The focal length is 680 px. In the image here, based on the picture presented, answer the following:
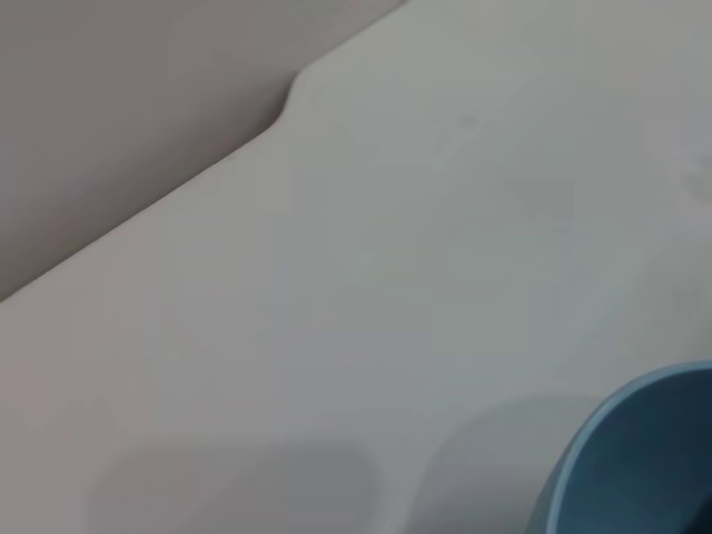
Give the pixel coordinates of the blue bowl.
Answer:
[636,465]

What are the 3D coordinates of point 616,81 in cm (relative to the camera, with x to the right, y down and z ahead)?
(16.5, -11.6, 42.1)

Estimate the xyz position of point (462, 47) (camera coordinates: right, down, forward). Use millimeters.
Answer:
(72, -142, 435)

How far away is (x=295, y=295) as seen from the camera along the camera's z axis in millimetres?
316

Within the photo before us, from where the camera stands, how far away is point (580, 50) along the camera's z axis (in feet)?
1.437

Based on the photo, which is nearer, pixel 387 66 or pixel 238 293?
pixel 238 293

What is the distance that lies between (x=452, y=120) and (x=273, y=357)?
184 mm

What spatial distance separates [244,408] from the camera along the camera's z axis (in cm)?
28.1

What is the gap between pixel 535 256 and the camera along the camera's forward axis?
0.336 m

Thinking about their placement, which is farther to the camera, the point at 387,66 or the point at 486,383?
the point at 387,66

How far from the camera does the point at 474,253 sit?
0.336 m

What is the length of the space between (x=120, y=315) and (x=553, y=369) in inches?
7.61

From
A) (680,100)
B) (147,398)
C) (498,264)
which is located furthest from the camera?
(680,100)

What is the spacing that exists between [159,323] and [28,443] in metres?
0.070

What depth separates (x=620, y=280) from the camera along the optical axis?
1.080ft

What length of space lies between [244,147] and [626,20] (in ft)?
0.912

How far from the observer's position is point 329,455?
27.0 centimetres

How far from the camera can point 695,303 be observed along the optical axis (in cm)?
32.3
